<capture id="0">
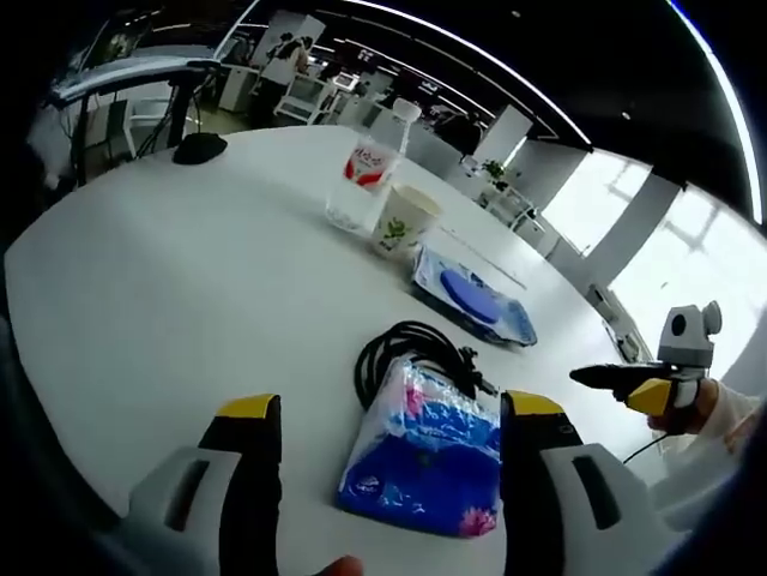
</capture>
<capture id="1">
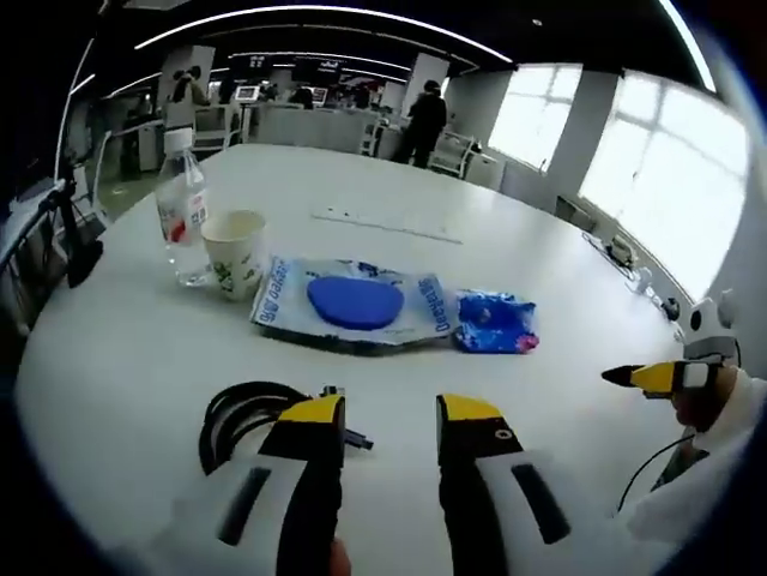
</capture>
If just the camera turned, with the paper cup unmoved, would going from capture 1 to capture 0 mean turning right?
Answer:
No.
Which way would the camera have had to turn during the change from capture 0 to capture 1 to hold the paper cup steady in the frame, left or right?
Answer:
Left.
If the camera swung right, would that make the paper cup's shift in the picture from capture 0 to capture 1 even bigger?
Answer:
Yes.
